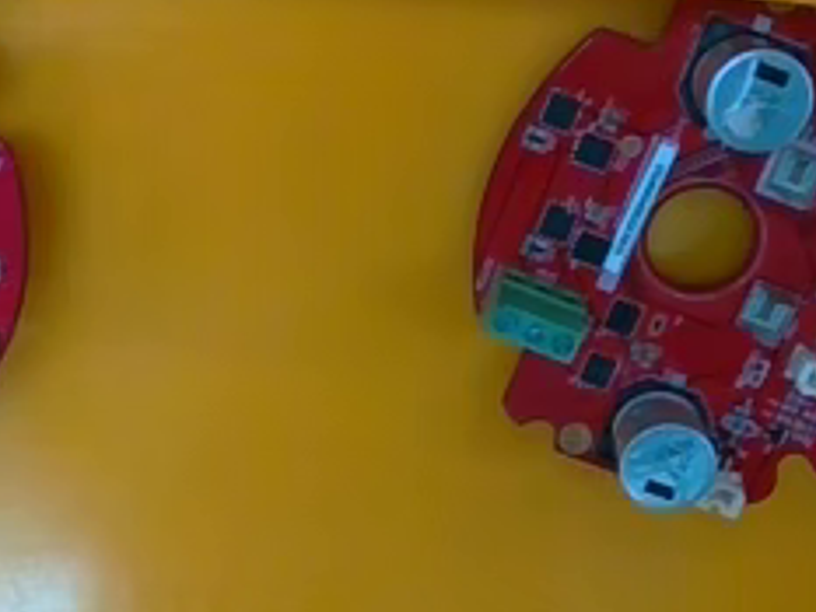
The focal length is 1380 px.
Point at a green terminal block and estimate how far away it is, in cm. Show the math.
Location: (544, 319)
Opposite edges: (493, 297), (582, 337)
Size in the image = √((582 − 493)² + (337 − 297)²) = 98 px
Real size ≈ 1.6 cm
Depth = focal length × real size / size in the image = 1380 × 1.6 / 98 = 22.5 cm
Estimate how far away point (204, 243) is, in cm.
23.6
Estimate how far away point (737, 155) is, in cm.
22.7
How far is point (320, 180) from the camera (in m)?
0.233
